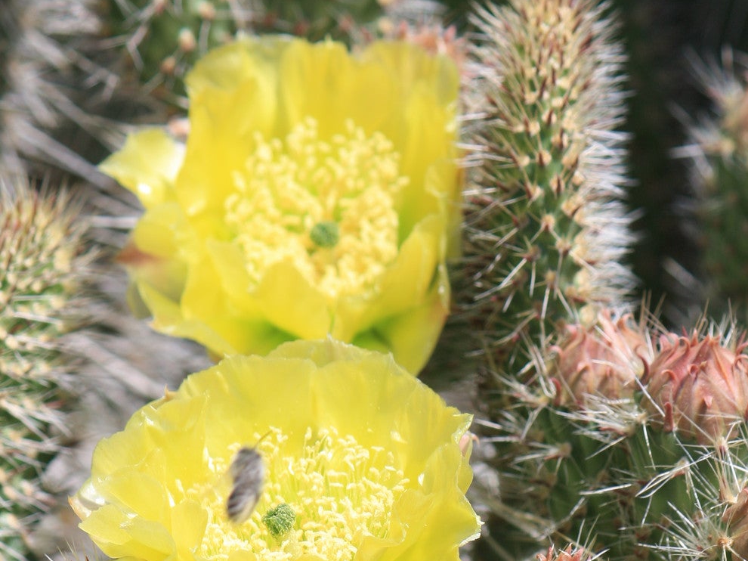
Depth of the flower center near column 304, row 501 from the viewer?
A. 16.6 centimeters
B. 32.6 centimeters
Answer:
B
